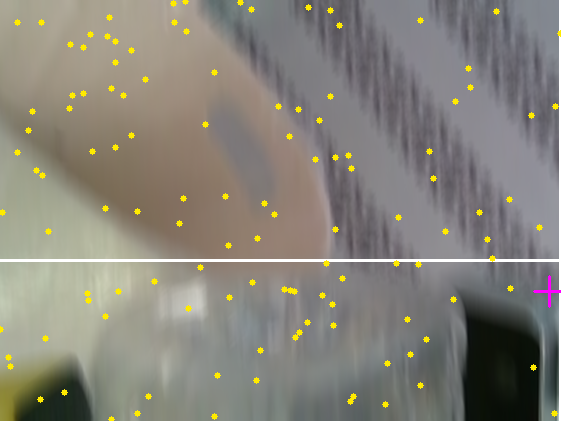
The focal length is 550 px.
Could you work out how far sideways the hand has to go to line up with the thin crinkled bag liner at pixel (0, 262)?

Left: 0.101 m

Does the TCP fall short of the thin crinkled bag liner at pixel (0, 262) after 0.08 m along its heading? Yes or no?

No

